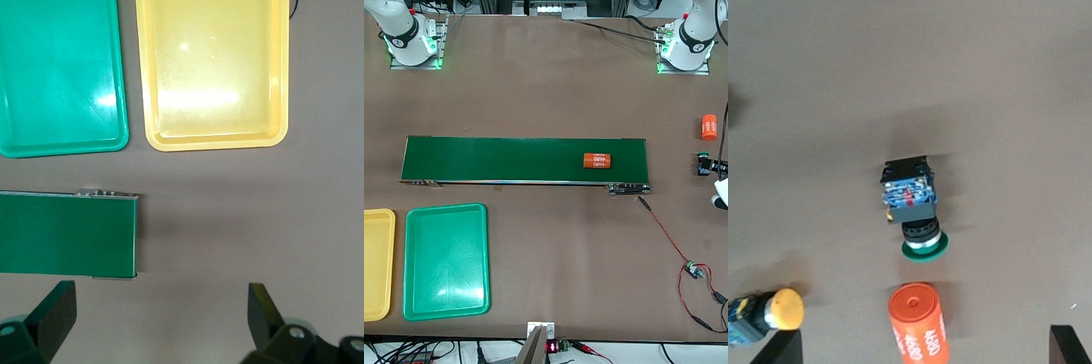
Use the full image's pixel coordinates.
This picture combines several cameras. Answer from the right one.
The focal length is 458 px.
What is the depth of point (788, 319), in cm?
40.7
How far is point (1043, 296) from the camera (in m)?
0.435
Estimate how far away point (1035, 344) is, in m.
0.477
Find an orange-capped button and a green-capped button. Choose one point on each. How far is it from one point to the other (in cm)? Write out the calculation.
Orange-capped button: pixel (759, 315), depth ≈ 41.0 cm
Green-capped button: pixel (914, 204), depth ≈ 33.5 cm
Gap in the image plane ≈ 18.2 cm
Depth gap = 41.0 - 33.5 = 7.5 cm
Distance = sqrt(gap in the image plane^2 + depth gap^2) = sqrt(18.2^2 + 7.5^2) = 19.7 cm
